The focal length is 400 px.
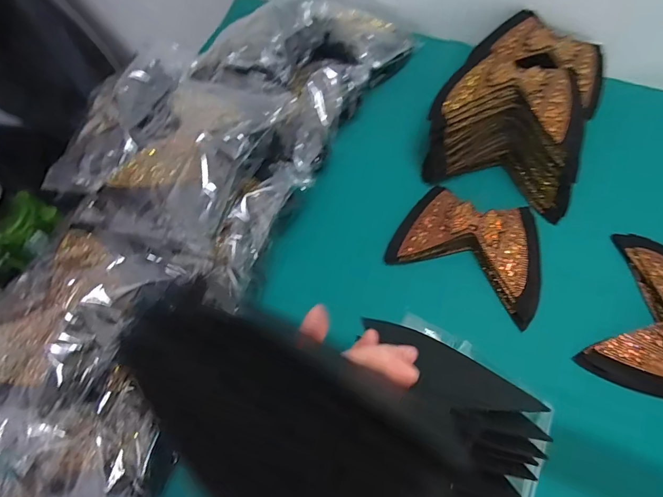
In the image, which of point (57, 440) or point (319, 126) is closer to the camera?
point (57, 440)

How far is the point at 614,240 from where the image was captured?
0.567 meters

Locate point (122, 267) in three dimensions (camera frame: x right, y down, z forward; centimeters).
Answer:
(-23.1, 2.1, 45.9)

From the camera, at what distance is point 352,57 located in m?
0.679

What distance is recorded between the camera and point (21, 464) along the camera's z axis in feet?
1.207

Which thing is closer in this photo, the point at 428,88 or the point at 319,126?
the point at 319,126

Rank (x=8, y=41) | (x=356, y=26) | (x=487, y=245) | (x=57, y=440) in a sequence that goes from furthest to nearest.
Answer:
(x=8, y=41) > (x=356, y=26) > (x=487, y=245) > (x=57, y=440)

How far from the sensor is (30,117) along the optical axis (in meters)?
1.278

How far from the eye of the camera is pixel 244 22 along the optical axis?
60.3cm

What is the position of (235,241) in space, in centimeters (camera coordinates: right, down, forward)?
(-12.2, -0.9, 51.8)

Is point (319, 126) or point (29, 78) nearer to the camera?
point (319, 126)

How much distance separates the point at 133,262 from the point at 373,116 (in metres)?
0.451

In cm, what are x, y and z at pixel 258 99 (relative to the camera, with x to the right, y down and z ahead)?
(-10.0, -20.8, 56.2)

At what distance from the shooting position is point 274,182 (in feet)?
1.844

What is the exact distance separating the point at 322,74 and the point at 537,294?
18.26 inches

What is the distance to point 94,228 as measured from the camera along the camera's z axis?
51.2 centimetres

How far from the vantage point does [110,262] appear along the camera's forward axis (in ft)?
1.529

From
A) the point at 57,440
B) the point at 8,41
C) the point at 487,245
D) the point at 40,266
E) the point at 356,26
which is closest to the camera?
the point at 57,440

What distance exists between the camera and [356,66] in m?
0.668

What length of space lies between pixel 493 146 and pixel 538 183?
0.088 m

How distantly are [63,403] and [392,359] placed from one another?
36.6 centimetres

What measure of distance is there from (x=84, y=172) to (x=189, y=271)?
223mm

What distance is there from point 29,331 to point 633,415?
0.738 meters
